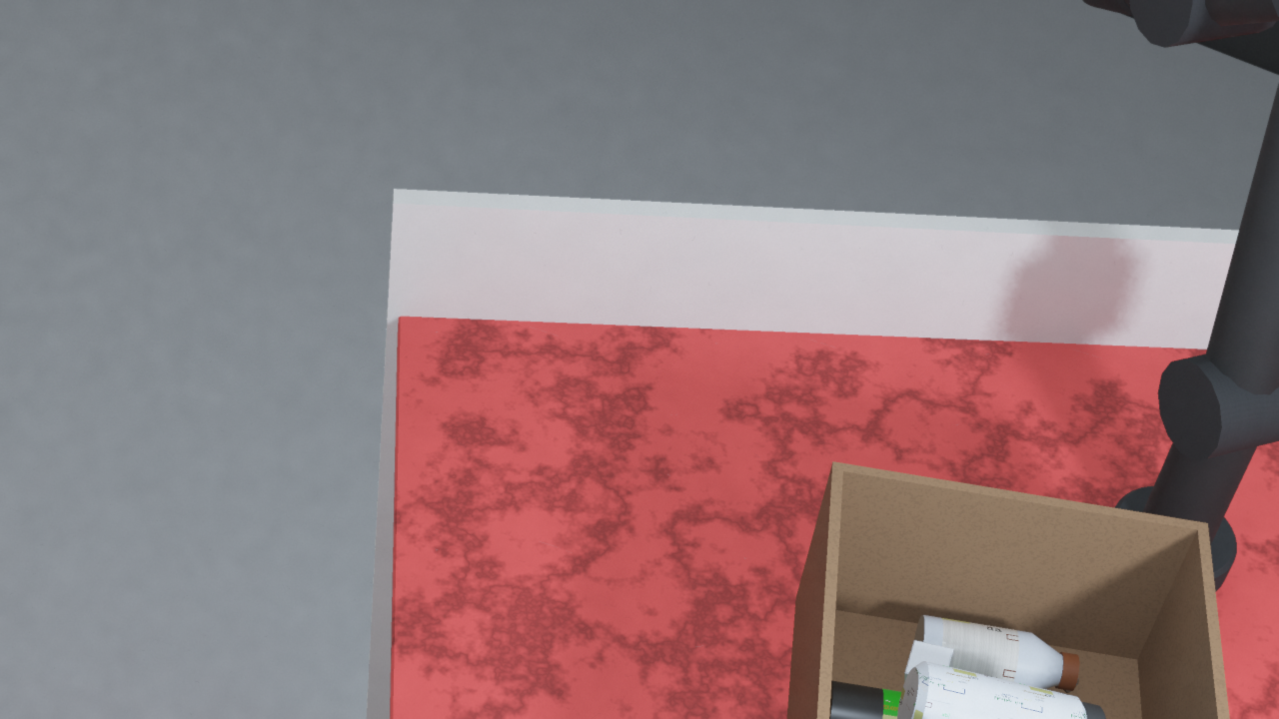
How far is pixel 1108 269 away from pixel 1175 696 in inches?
19.25

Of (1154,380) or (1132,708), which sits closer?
(1132,708)

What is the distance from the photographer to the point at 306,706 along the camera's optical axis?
8.529ft

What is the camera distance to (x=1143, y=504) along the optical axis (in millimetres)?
1867

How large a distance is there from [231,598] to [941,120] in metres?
1.553

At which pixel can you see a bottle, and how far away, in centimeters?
(1001,653), 170.0 centimeters

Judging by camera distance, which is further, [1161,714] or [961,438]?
[961,438]

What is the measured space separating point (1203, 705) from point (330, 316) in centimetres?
178.1

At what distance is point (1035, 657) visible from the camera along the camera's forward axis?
5.583 ft

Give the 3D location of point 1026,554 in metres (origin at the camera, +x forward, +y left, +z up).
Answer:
(1.707, -0.312, -0.157)

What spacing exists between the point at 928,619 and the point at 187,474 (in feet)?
4.619

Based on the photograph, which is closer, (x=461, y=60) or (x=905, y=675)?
(x=905, y=675)

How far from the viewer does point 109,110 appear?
11.044 feet

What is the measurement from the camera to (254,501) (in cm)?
282.4

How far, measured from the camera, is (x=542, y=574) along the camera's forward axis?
1773mm

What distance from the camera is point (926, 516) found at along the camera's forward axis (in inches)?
66.51

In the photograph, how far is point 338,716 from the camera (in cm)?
259.5

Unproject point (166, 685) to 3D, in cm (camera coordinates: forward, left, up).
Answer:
(259.7, 58.0, -40.0)
